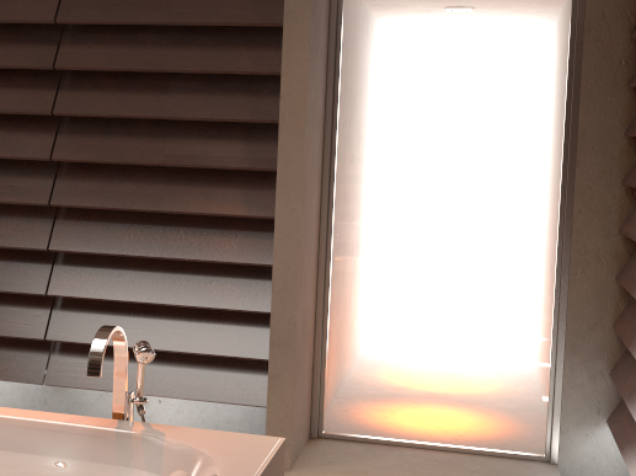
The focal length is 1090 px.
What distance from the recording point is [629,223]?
4.30 meters

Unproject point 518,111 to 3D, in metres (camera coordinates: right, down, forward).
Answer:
(0.80, -0.51, 4.50)

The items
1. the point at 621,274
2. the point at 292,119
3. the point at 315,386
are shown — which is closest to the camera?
the point at 292,119

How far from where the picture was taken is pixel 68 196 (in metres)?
4.45

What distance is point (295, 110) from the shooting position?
409cm

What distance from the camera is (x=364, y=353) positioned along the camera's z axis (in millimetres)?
4670

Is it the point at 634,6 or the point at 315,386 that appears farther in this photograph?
the point at 315,386

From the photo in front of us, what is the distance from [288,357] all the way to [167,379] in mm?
596

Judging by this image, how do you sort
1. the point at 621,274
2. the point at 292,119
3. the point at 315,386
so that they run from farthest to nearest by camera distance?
the point at 315,386 → the point at 621,274 → the point at 292,119

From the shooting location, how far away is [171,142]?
4.40 meters

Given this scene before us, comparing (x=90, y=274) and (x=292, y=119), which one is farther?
(x=90, y=274)

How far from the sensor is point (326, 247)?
183 inches

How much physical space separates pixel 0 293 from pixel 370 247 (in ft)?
5.24

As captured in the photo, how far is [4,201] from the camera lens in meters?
4.47

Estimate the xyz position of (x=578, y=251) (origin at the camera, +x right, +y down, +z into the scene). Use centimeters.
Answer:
(103, 5, 448)

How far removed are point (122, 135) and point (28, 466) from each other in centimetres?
201

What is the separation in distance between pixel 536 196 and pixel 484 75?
53cm

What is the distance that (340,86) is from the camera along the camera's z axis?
15.1 ft

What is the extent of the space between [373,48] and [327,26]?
21 cm

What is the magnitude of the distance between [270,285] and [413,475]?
0.91 meters

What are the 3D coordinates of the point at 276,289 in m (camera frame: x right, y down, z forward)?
(-0.16, 0.20, 4.16)

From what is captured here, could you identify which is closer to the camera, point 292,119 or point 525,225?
point 292,119

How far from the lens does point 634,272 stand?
4177 mm
